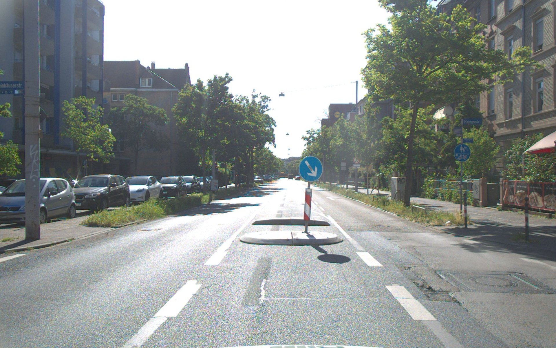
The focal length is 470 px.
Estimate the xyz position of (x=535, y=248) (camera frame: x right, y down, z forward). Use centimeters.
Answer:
(554, 162, 1025)

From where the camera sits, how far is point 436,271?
298 inches

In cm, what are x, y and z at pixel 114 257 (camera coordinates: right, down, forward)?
(-323, 158, 896)

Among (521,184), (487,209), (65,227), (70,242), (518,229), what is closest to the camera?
(70,242)

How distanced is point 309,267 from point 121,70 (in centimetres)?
6926

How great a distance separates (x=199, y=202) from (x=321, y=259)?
20.1 metres

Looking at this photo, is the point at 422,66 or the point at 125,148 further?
the point at 125,148

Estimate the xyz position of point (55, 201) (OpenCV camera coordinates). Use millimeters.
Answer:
(-7974, 1003, 16407)

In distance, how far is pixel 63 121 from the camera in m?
40.5

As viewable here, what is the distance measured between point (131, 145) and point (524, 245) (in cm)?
4888

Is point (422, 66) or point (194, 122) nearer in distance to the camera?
point (422, 66)

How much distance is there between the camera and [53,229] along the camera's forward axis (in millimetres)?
14137

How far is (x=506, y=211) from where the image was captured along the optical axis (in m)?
19.9

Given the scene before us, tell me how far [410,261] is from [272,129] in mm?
63880

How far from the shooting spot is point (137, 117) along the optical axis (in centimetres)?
5892

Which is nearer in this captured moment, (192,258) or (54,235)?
(192,258)

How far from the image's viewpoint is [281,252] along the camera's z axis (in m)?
9.43

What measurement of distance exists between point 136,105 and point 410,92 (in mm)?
56326

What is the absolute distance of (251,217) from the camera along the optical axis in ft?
57.7

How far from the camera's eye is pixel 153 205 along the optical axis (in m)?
21.3

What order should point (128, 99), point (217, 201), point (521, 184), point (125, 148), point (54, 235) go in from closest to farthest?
point (54, 235) → point (521, 184) → point (217, 201) → point (125, 148) → point (128, 99)

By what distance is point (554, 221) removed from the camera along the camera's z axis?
51.8 feet

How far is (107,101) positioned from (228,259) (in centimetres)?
6381
